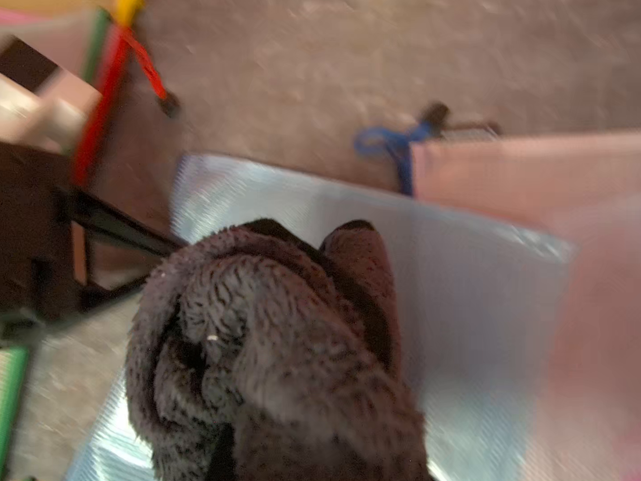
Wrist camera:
> At what distance from the camera does the spot at x=121, y=175 appear?
a. 21 centimetres
b. 45 centimetres
a
> Report the point-to-point distance between the spot at x=623, y=122 and the spot at x=512, y=306.
a. 26 centimetres
b. 8 centimetres
c. 12 centimetres
d. 18 centimetres
c
> Compute the depth of the spot at x=416, y=202 in camera coordinates.
a. 36 centimetres
b. 11 centimetres
c. 6 centimetres
d. 20 centimetres
d
> Compute the norm of the vector from the spot at x=43, y=156 to the spot at x=9, y=123. Answer in centimetres. Roughly is fine.
5 centimetres.
> From the camera's point of view, is the spot at x=43, y=156 or the spot at x=512, y=306 farther away?
a. the spot at x=43, y=156
b. the spot at x=512, y=306
b
> Need to know the nearer one: the spot at x=501, y=171 or the spot at x=9, y=123.
a. the spot at x=9, y=123
b. the spot at x=501, y=171
a
> Roughly how far is the spot at x=416, y=202 from the spot at x=501, y=171 in the actual scene?
a. 11 centimetres
b. 5 centimetres
b
> Depth of the spot at x=623, y=122 from the viewer?
a. 40 centimetres
b. 11 centimetres
c. 21 centimetres
c
